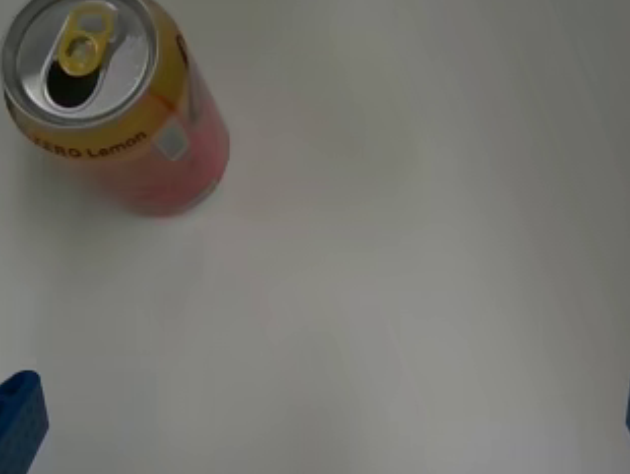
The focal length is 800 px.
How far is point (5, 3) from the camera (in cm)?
41.2
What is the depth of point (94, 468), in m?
0.35
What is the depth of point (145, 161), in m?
0.29
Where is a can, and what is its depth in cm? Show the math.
Location: (120, 90)
Edges: (71, 166), (171, 20)
Apparent size = sqrt((171 - 71)^2 + (166 - 20)^2) = 177 px
Physical size ≈ 6.1 cm
Distance = focal length * physical size / apparent size = 800 * 6.1 / 177 = 27.6 cm
